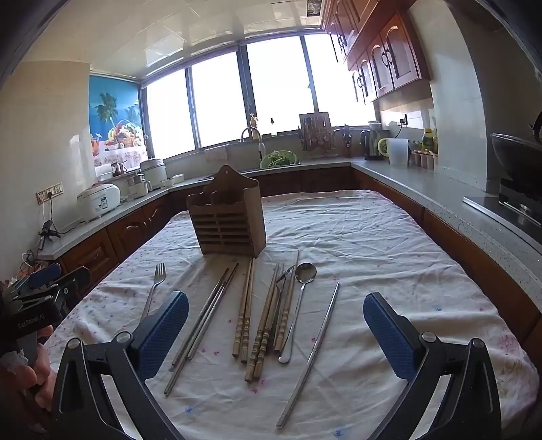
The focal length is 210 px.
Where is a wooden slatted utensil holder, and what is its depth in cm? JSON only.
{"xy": [228, 220], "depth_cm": 40.2}
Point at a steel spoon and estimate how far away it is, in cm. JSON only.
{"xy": [305, 273], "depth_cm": 32.7}
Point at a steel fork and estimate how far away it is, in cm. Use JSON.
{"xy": [154, 288], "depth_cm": 35.0}
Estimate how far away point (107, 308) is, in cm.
29.4
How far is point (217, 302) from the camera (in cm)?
30.0
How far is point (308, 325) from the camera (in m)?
0.24
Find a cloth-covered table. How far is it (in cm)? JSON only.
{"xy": [372, 237], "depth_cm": 41.3}
